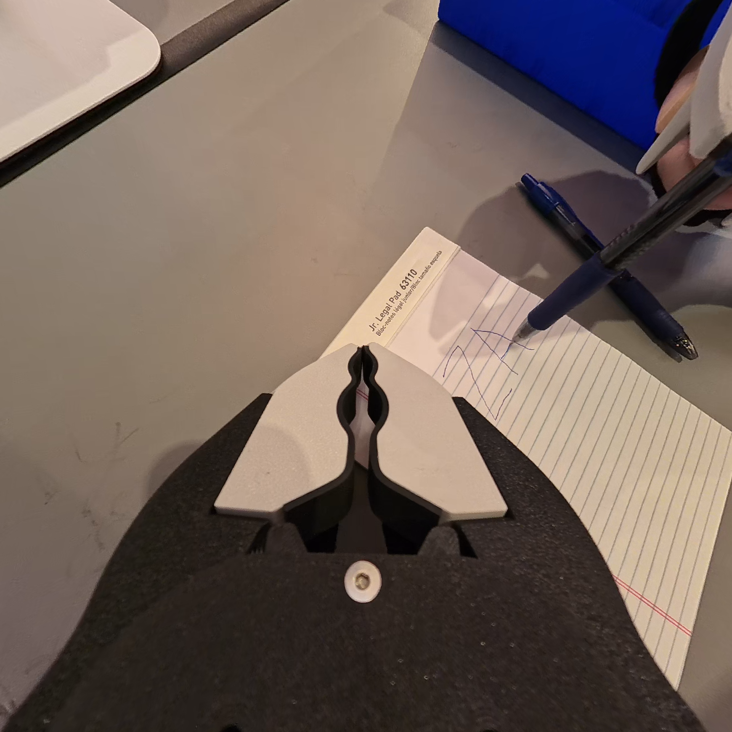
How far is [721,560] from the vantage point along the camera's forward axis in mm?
147

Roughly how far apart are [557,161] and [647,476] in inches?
7.93

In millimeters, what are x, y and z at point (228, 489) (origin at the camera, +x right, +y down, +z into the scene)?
(-30, 27, 67)

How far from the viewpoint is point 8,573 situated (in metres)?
0.11

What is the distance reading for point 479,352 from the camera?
0.16 metres

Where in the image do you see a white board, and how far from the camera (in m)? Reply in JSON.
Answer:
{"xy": [58, 71], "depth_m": 0.172}

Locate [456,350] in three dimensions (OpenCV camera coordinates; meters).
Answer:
(0.047, -0.008, 0.160)

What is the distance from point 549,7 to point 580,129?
73mm

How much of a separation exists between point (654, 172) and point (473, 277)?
9.5 cm

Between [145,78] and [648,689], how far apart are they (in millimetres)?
308

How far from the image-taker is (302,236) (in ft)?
0.55

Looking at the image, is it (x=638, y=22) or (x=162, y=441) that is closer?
(x=162, y=441)

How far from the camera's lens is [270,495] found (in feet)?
0.22

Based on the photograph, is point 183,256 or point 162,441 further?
point 183,256

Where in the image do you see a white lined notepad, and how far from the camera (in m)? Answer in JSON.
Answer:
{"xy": [594, 455], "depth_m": 0.154}

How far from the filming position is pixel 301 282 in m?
0.16

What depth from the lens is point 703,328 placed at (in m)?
0.18

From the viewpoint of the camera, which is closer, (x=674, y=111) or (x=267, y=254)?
(x=674, y=111)

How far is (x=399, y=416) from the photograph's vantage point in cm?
8.8
